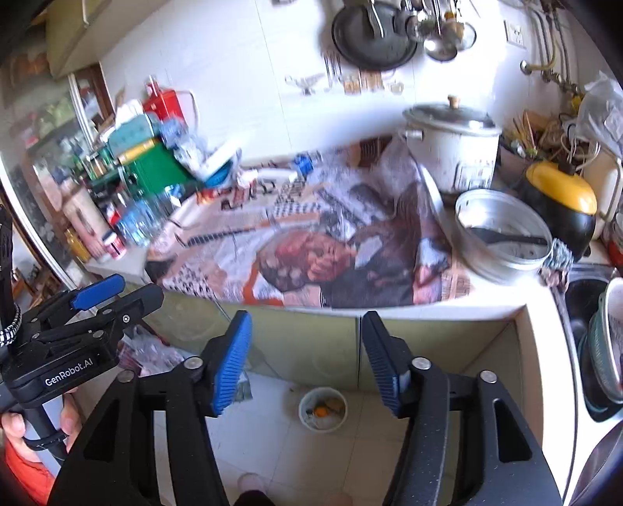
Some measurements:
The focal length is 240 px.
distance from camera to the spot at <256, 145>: 784 mm.
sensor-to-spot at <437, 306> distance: 327 mm.
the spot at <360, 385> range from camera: 769 mm.
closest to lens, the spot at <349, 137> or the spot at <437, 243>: The spot at <437, 243>.
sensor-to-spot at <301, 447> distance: 739 mm.
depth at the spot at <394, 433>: 701 mm.
